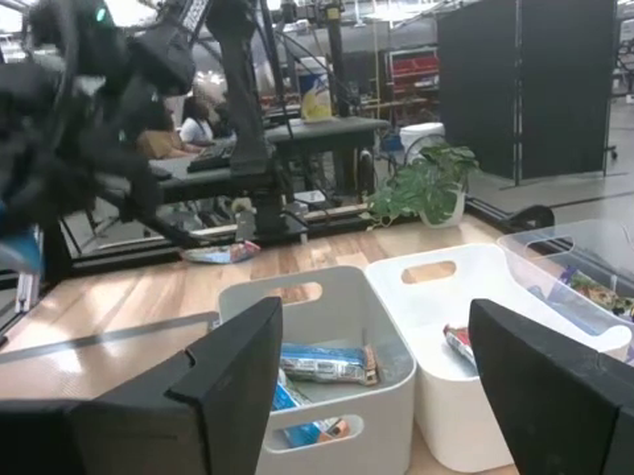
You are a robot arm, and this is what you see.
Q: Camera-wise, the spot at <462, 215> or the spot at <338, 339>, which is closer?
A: Looks like the spot at <338, 339>.
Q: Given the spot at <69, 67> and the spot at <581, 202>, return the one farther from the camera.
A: The spot at <581, 202> is deeper.
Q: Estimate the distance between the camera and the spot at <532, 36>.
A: 3.18 meters from the camera.
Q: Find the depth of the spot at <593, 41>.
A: The depth is 3.02 meters.
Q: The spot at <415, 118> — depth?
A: Estimated at 3.54 meters.
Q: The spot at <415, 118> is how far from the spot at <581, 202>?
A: Somewhere around 1.44 meters.
